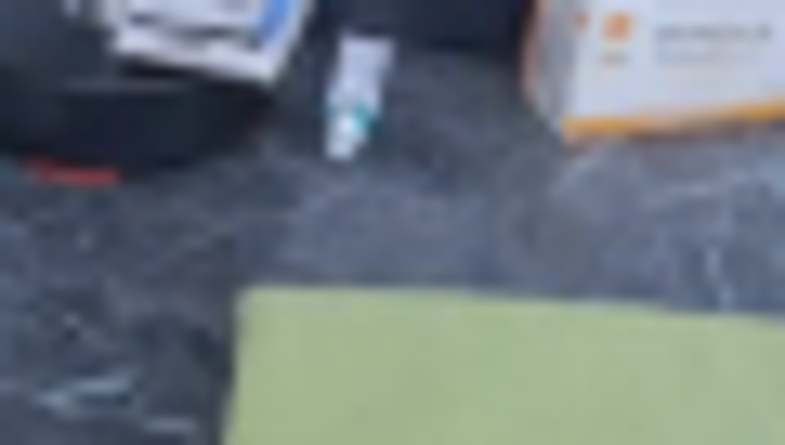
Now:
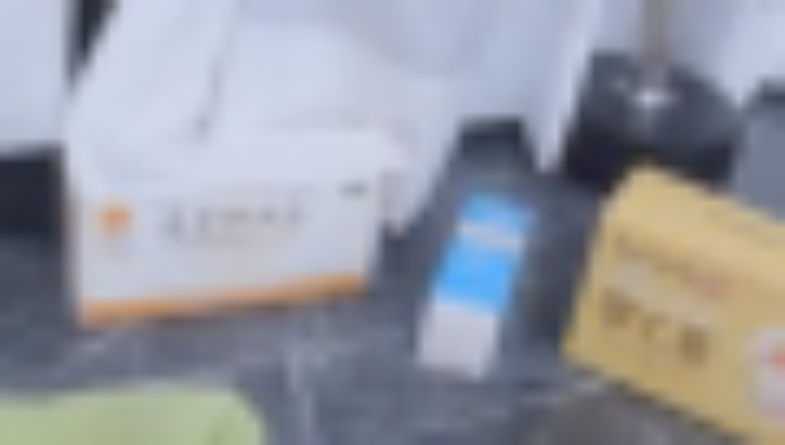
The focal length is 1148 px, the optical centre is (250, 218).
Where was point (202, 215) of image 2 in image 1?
[688, 29]
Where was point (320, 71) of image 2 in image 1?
out of view
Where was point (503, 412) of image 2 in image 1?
out of view
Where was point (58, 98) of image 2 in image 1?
out of view
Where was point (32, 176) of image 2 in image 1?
out of view
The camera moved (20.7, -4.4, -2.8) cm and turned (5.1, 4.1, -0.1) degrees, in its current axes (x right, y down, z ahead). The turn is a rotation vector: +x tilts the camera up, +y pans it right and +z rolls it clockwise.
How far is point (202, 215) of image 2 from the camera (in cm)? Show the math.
Same point in image 1: (688, 29)
Lens distortion: too large to triangulate
Estimated depth ≈ 59.7 cm
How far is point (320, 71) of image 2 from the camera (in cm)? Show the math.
Same point in image 1: out of view, so can't triangulate
Estimated depth ≈ 63.9 cm
